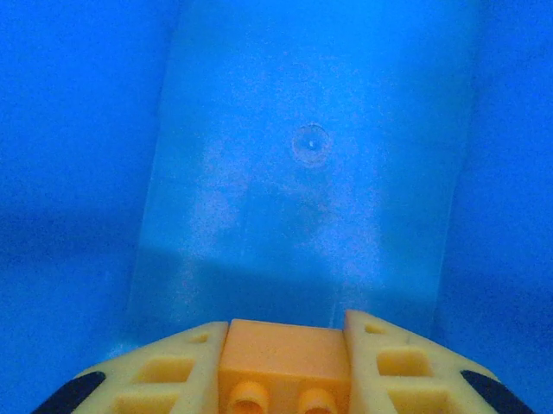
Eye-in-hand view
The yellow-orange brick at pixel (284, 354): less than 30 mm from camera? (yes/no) No
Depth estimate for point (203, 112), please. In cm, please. 13.7 cm
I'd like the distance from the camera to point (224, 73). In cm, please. 13.8 cm
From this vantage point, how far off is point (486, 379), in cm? 6.0 cm
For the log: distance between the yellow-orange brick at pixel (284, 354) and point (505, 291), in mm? 76 mm
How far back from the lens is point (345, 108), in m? 0.140 m
